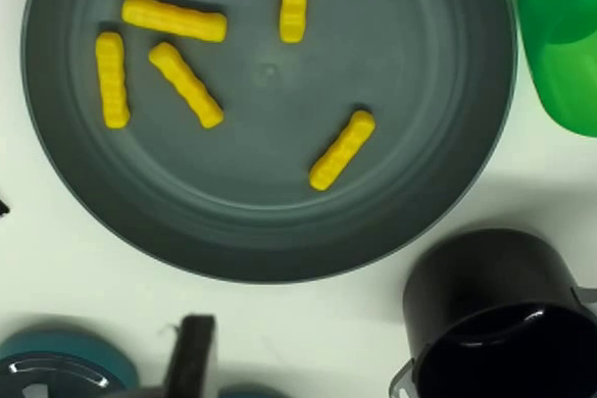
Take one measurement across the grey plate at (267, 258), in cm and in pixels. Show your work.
Real span ≈ 25.4 cm
Opposite edges: (22, 79), (515, 79)
Span in pixels = 515 − 22 = 493 px
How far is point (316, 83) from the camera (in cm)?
41.5
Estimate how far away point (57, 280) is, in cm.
50.7
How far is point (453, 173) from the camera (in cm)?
42.1
